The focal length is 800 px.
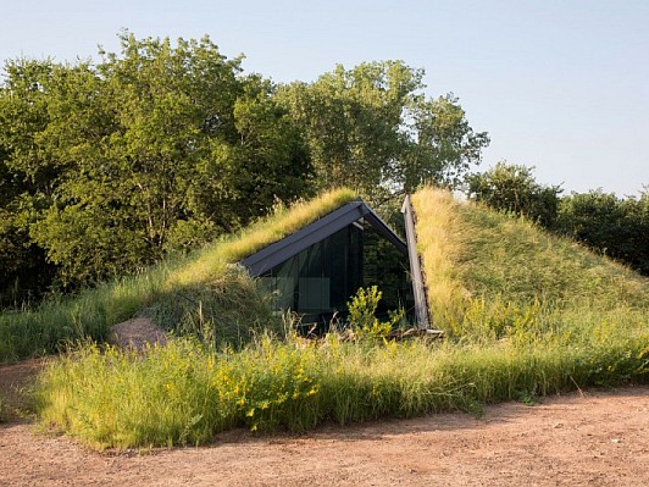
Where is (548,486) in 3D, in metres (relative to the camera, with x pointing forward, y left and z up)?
(5.06, -1.41, -1.53)

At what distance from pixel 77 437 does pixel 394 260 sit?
37.4 ft

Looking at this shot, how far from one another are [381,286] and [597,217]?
10108 millimetres

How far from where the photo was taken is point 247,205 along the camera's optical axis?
2027cm

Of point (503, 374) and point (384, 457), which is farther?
point (503, 374)

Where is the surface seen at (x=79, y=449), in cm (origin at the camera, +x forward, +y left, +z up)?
(617, 190, -160)

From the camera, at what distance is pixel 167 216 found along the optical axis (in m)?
20.2

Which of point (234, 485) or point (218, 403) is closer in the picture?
point (234, 485)

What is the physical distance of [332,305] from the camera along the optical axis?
15.6 metres

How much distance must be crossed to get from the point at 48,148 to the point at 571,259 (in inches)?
515

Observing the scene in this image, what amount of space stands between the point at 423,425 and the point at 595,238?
737 inches

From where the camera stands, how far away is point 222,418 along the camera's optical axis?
6568mm

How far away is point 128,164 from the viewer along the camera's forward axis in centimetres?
1938

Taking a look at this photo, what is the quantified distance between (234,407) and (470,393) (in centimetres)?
251

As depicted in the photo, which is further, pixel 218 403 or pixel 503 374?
pixel 503 374

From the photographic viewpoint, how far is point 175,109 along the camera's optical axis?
18631mm

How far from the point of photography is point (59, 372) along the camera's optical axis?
784 centimetres

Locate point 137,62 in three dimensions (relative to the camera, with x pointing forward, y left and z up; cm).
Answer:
(2083, 489, 472)

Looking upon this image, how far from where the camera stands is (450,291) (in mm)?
12048

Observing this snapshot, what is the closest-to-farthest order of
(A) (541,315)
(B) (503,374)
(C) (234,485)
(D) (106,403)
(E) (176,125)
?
(C) (234,485) → (D) (106,403) → (B) (503,374) → (A) (541,315) → (E) (176,125)

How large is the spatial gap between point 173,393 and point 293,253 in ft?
25.4

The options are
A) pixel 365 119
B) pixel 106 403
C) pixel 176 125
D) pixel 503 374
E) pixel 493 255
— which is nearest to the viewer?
pixel 106 403

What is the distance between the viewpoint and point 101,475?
5369 millimetres
